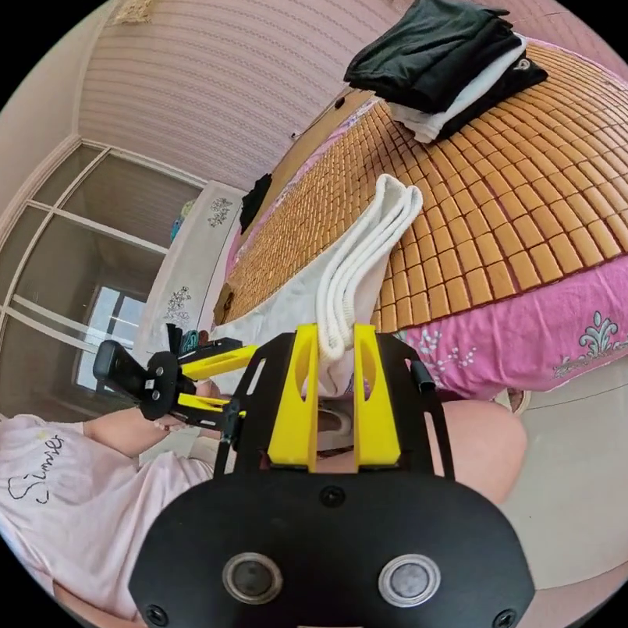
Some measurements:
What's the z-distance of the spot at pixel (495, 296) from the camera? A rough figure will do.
Its depth is about 16 cm.
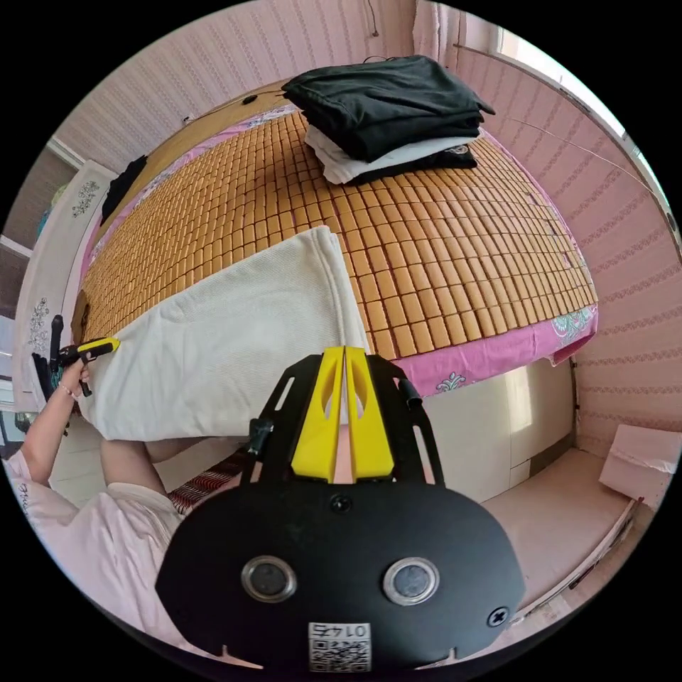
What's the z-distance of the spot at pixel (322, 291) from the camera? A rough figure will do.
Its depth is about 25 cm.
